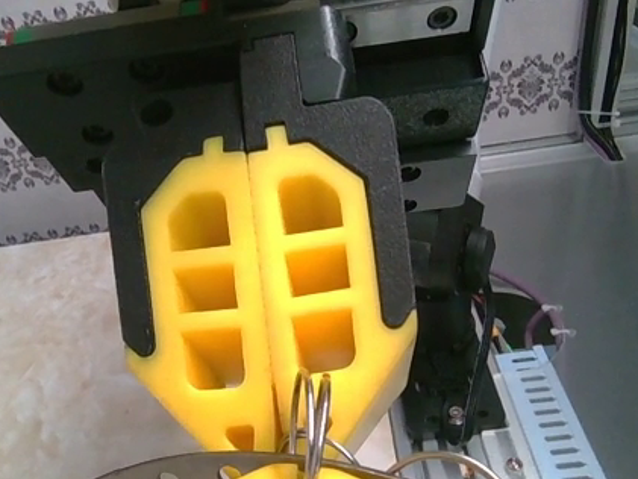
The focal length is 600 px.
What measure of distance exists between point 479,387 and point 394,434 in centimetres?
7.0

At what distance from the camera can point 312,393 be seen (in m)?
0.10

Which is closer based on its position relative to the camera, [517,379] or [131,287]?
[131,287]

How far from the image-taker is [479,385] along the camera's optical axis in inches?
16.90

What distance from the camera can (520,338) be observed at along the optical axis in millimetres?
486

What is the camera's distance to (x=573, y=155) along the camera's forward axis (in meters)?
0.70

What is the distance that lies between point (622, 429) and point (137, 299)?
0.40 meters

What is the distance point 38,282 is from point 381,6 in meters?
0.62

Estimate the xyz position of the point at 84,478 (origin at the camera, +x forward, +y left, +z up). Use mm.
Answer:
(427, 176, -178)

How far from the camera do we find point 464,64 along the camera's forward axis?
0.435 ft

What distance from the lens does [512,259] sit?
56.6 cm

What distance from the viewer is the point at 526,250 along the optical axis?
57.4 centimetres

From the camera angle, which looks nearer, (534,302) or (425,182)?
(425,182)

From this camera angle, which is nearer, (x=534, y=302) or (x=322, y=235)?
(x=322, y=235)

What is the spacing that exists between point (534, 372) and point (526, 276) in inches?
4.55

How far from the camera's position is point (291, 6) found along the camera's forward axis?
0.385 feet

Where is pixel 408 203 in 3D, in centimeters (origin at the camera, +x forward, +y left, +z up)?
(16.5, -2.4, 0.9)

